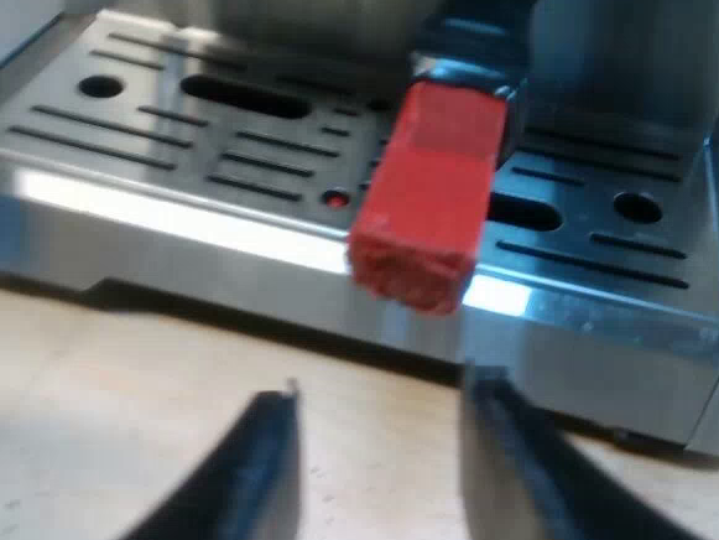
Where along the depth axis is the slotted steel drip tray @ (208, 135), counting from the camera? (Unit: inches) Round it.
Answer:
The depth is 12in.
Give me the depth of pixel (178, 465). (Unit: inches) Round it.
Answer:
The depth is 10in.
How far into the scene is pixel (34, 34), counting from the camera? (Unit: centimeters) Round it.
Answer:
It's 36cm away.
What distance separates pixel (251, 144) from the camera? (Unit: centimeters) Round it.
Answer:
Its depth is about 31cm.
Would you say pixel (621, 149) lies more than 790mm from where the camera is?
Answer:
no
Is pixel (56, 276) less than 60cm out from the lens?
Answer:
yes
